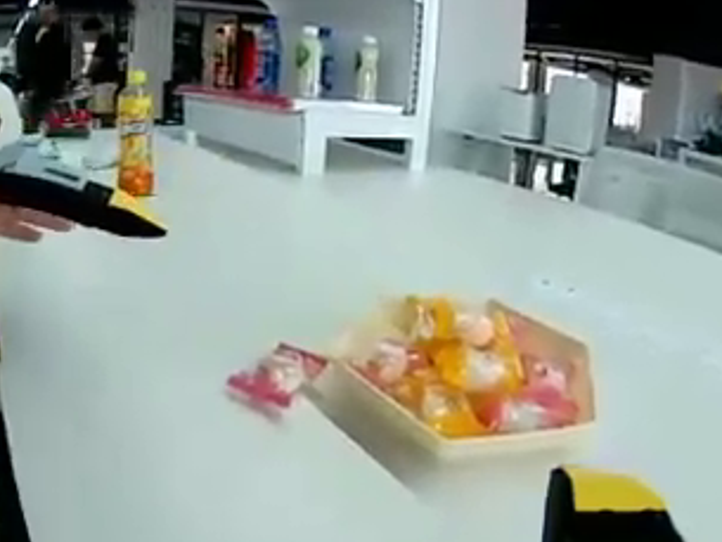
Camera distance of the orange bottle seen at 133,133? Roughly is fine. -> 74 centimetres
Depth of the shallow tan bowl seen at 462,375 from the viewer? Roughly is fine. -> 33 centimetres
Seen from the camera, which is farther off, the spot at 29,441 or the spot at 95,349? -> the spot at 95,349
